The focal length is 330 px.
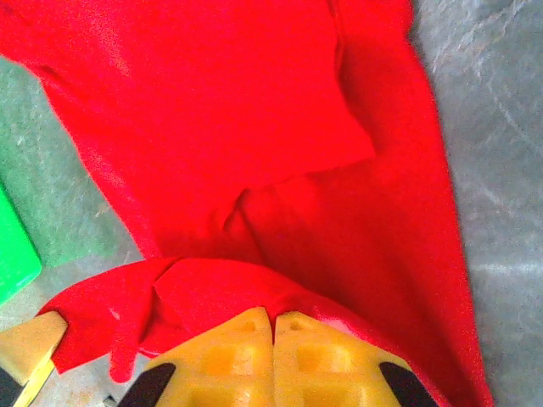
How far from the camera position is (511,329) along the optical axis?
150 millimetres

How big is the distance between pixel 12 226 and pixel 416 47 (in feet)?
1.721

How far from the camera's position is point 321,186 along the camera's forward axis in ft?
0.515

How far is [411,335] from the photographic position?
0.168 metres

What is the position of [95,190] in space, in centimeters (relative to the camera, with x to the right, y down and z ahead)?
(-16.5, -1.0, 30.2)

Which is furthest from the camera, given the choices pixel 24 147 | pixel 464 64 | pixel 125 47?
pixel 24 147

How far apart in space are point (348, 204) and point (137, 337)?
15.2 cm

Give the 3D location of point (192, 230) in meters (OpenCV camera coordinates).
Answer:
(-0.058, 0.021, 0.231)

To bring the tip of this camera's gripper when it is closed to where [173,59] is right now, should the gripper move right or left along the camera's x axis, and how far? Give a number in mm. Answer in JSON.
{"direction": "left", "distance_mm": 47}

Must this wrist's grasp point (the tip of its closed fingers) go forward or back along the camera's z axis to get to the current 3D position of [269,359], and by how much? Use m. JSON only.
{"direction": "back", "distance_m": 0.028}

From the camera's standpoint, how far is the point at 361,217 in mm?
155

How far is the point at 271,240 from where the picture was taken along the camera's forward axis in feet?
0.652

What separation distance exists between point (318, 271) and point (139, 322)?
0.373 ft

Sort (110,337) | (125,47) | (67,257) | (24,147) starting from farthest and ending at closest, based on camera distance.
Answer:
(67,257), (24,147), (110,337), (125,47)

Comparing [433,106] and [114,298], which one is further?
[114,298]

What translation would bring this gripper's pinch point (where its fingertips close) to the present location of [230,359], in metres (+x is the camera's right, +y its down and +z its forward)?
(-0.010, -0.001, -0.022)

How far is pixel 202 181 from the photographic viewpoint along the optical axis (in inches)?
7.67

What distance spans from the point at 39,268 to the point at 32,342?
0.351 meters

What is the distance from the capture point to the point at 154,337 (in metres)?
0.205

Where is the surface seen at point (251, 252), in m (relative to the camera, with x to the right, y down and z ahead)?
(-0.015, 0.033, 0.210)

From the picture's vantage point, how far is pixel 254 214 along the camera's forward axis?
19.8cm

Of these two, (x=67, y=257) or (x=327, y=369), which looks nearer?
(x=327, y=369)

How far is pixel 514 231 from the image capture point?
13.1 cm

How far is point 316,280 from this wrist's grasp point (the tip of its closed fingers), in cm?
9.5

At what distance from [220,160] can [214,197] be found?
1.44 inches

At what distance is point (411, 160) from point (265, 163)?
6.4cm

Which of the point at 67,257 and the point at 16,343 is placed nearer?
the point at 16,343
